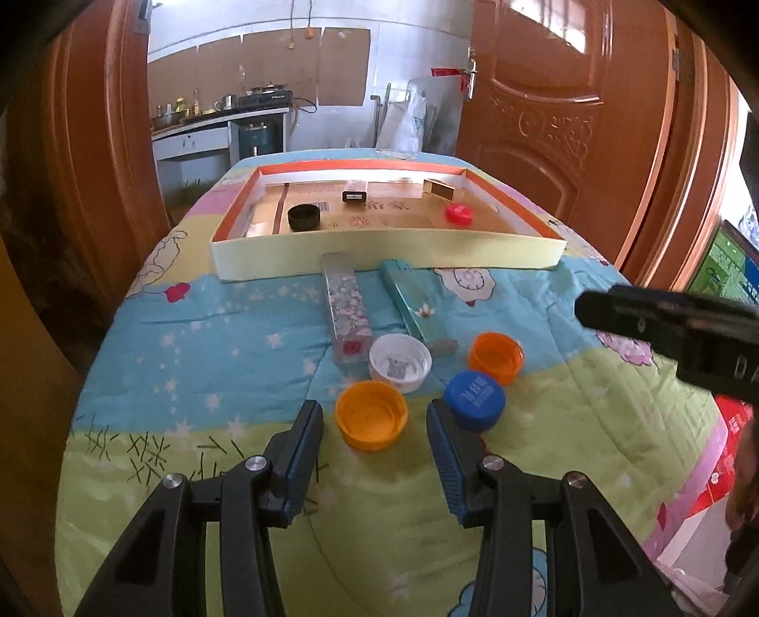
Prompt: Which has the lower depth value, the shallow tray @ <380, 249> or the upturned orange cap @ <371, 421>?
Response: the upturned orange cap

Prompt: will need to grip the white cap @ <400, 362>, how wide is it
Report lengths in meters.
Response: 0.030m

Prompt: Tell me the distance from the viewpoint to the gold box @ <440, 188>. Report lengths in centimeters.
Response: 31.8cm

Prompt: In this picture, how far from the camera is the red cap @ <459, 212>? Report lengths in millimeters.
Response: 268mm

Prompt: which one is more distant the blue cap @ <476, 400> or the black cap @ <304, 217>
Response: the black cap

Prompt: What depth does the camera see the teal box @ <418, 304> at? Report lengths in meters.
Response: 0.171m

